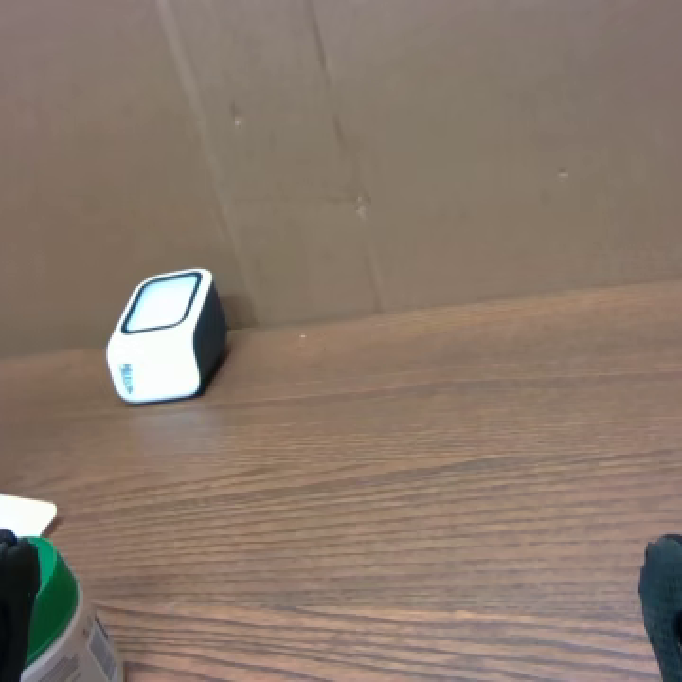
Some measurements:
- the rounded white scanner at pixel 169,338 broader than 220 mm
True or false?
- false
- between the green lid at pixel 55,605 and the rounded white scanner at pixel 169,338 which is further from camera
- The farther one is the rounded white scanner.
